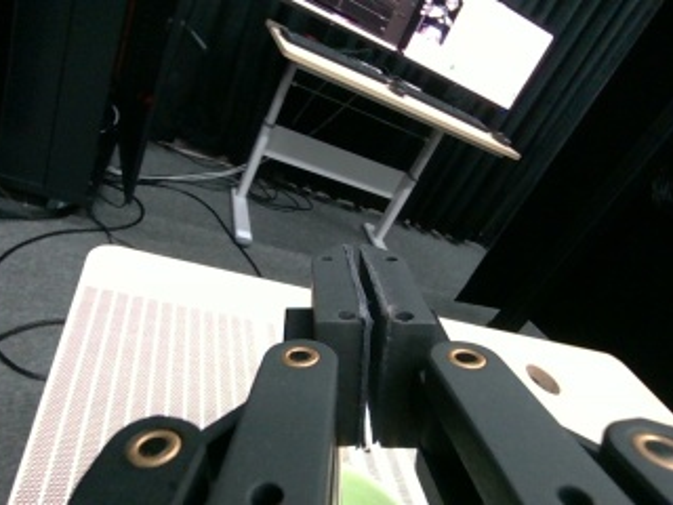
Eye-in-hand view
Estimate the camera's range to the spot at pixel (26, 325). About 1.0 m
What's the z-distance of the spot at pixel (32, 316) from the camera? About 1.1 m
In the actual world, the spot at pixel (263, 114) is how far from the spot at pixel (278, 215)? About 0.5 m
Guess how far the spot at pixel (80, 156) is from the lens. About 1.3 m
